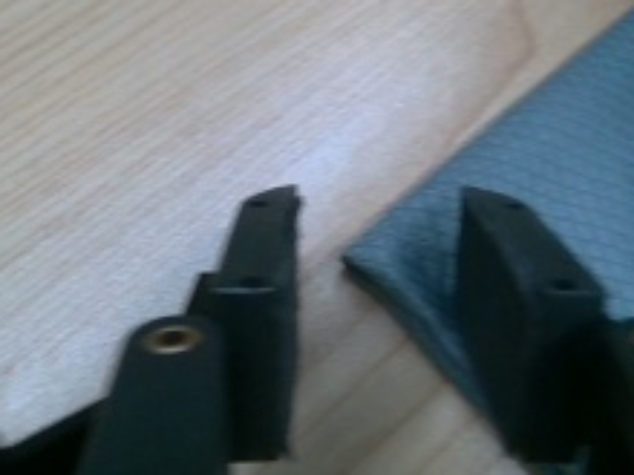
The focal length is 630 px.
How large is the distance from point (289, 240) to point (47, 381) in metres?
0.050

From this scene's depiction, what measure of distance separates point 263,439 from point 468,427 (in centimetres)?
4.3

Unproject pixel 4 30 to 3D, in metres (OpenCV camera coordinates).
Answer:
(-0.067, -0.044, 0.131)

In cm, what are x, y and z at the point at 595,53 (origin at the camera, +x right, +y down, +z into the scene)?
(6.0, -4.0, 13.2)

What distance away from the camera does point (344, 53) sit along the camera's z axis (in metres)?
0.133

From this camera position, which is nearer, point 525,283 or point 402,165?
point 525,283

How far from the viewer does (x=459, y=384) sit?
10.7 centimetres

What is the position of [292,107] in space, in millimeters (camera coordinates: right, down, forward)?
(-5, -27, 127)

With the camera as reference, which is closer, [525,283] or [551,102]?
[525,283]

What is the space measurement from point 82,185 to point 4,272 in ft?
0.068

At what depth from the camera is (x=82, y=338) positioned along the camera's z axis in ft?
0.352

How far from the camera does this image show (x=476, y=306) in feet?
0.281

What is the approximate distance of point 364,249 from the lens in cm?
11.1

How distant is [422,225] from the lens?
0.102 meters

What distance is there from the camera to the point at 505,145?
110 mm

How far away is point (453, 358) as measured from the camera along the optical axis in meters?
0.106

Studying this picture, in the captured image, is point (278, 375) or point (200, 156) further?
point (200, 156)

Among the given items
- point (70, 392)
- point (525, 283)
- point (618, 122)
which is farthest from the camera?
point (618, 122)

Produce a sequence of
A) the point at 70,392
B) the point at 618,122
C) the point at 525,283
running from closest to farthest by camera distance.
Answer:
the point at 525,283
the point at 70,392
the point at 618,122

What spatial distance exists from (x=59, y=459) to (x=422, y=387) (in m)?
0.060

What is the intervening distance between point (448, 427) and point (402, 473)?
11 millimetres

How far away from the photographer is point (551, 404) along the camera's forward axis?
7.3 cm

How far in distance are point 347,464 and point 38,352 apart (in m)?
0.055
